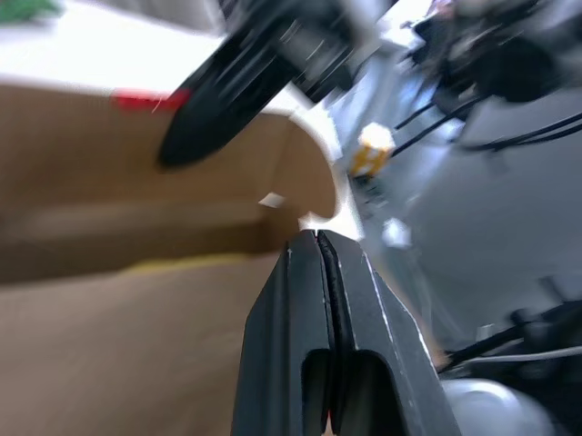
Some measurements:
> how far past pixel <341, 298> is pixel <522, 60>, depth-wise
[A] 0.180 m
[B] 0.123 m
A
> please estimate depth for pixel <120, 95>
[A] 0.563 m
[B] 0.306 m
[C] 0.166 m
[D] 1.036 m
C
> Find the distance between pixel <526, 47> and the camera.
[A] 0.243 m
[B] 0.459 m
A
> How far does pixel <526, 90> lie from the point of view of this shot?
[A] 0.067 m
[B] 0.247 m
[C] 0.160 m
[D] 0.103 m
B
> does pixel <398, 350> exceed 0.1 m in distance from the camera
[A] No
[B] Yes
A
